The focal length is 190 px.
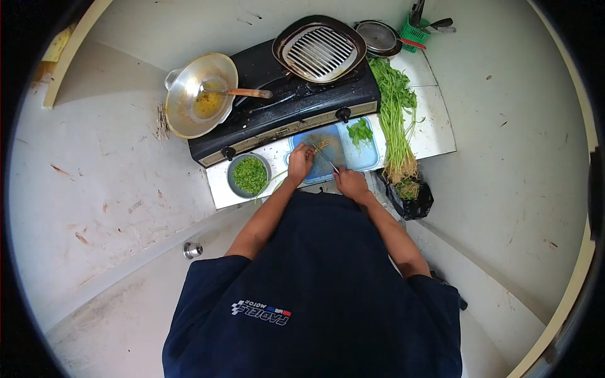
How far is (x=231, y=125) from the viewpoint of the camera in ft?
1.95

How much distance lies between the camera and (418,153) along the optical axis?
0.68 m

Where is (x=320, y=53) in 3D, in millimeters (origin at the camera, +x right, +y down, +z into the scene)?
(43, -468, 508)

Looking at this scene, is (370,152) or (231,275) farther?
(370,152)

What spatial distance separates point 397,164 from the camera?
65.5 cm

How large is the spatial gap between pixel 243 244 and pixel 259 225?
75 mm

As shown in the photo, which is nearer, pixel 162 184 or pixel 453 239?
pixel 162 184

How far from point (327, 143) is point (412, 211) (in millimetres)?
766

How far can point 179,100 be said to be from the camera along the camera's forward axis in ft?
1.74

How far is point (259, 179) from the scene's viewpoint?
2.302ft

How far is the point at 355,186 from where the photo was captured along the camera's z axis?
580mm

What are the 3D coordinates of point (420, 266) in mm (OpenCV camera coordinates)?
(262, 162, 371)

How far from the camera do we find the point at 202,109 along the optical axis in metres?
0.56

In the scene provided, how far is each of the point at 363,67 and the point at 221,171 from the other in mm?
681

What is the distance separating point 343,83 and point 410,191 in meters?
0.83

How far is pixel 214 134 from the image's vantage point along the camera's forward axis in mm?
610

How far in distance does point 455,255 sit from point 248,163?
41.14 inches

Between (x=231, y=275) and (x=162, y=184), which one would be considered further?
(x=162, y=184)

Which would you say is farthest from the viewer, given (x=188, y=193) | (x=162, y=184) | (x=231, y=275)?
(x=188, y=193)

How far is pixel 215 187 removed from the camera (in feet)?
2.53

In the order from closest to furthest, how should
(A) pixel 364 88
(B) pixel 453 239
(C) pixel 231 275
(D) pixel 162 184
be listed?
(C) pixel 231 275 < (D) pixel 162 184 < (A) pixel 364 88 < (B) pixel 453 239

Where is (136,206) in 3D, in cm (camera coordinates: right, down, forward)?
(-46.4, 2.8, 37.5)

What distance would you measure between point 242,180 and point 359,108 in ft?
1.66
